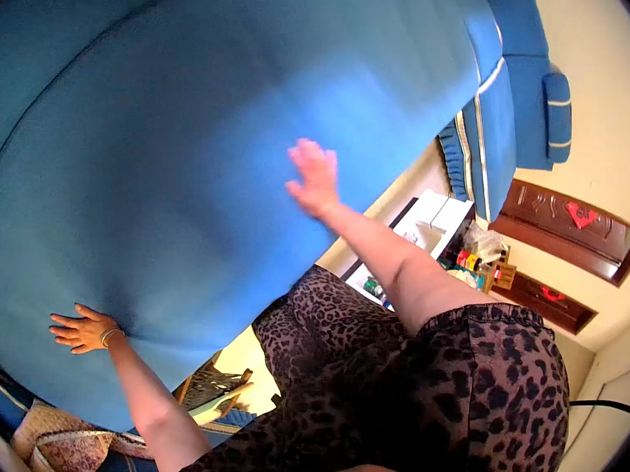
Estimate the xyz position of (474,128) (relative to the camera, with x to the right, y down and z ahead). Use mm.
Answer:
(928, -598, 1147)

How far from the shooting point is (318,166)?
0.520 meters

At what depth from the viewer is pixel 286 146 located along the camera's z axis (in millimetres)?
480

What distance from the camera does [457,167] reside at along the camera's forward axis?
1497mm

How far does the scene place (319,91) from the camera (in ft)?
1.588

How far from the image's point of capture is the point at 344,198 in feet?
2.005

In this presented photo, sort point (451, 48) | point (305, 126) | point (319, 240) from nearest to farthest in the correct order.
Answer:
point (305, 126), point (319, 240), point (451, 48)

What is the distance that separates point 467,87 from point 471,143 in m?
0.538

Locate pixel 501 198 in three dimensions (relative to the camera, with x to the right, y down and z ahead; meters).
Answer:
(1.488, -0.265, 1.594)

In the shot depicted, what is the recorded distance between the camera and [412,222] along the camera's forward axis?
1350mm

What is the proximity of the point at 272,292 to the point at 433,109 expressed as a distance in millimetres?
744

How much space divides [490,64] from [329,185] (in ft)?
4.666

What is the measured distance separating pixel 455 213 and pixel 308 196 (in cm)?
103.8

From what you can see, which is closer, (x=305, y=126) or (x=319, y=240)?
(x=305, y=126)

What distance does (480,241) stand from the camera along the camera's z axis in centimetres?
116.9

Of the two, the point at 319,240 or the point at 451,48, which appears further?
the point at 451,48

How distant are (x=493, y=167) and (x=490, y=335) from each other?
5.286 feet

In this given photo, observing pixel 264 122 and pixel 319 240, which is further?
pixel 319 240

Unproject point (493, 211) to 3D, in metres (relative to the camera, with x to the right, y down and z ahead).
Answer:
(1.313, -0.157, 1.518)

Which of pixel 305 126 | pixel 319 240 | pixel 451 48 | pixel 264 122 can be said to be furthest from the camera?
pixel 451 48

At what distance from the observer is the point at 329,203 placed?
0.521 metres

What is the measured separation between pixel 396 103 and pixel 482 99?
0.852 meters

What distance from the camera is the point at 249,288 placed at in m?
0.525
